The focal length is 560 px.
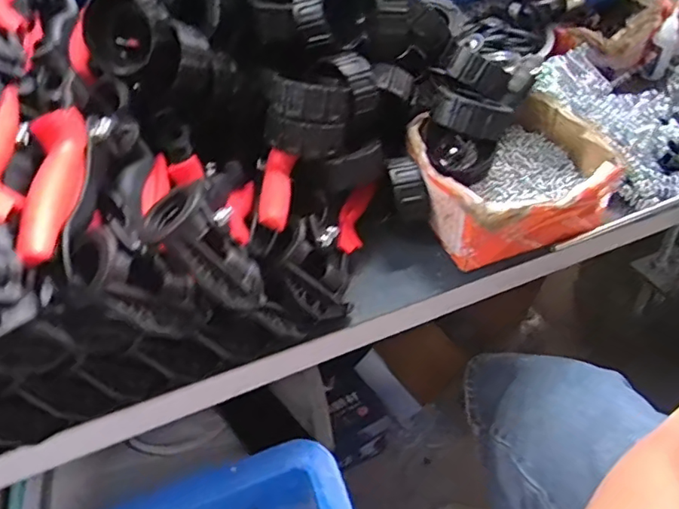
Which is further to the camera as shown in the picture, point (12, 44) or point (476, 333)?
point (476, 333)

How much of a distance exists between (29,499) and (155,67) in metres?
0.56

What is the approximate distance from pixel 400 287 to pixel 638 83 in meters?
0.45

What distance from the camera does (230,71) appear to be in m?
0.49

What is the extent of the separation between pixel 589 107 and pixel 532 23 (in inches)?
5.30

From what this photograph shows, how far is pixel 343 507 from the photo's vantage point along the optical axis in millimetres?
442

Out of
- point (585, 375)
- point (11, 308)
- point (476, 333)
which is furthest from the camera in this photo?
point (476, 333)

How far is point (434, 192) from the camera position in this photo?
1.556 feet

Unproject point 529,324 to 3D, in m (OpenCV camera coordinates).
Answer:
(0.344, 0.127, 1.015)

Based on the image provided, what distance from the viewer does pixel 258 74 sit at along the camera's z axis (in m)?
0.51

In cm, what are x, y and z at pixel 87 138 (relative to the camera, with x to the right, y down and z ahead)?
(-17.1, -7.9, 38.2)

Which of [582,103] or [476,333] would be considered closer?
[582,103]

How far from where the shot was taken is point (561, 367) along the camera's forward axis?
1.774 feet

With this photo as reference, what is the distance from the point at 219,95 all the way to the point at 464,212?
0.23 meters

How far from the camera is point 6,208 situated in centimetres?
30.2

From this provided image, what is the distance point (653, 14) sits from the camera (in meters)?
0.65

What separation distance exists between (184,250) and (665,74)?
0.64 m

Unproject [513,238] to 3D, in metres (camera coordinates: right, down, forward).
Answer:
(0.145, -0.013, 0.466)

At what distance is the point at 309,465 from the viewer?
0.46 metres

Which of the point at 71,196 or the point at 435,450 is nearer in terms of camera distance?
the point at 71,196

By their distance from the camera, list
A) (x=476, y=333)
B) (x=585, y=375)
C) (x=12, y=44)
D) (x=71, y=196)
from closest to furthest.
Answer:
(x=71, y=196) → (x=12, y=44) → (x=585, y=375) → (x=476, y=333)

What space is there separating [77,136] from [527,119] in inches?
15.87

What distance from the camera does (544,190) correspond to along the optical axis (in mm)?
517
